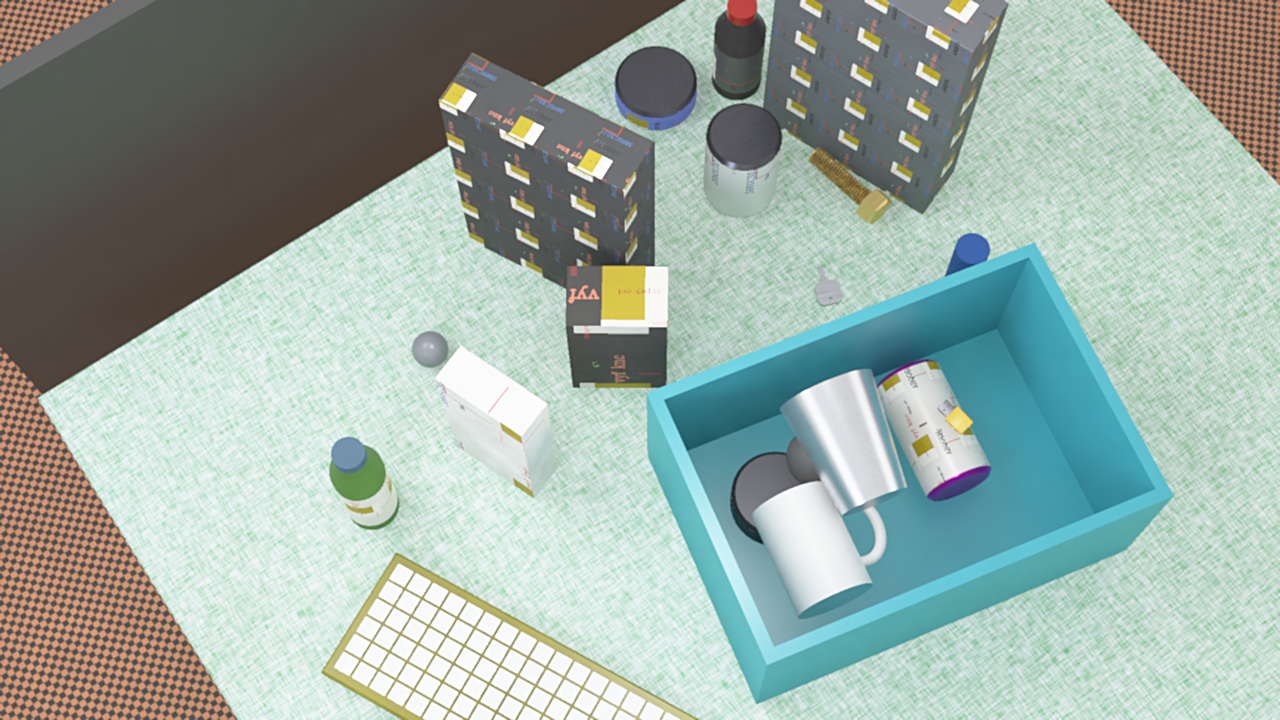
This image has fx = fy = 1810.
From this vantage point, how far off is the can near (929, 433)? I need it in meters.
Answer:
1.67
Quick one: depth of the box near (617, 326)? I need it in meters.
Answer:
1.62
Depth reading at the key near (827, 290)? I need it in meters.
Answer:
1.80
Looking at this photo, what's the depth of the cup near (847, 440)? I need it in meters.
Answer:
1.57
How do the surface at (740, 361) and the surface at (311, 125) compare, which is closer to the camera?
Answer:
surface at (740, 361)
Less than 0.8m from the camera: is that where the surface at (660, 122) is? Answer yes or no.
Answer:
No.
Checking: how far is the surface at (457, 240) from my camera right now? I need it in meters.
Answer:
1.83
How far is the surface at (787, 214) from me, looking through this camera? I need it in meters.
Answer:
1.83
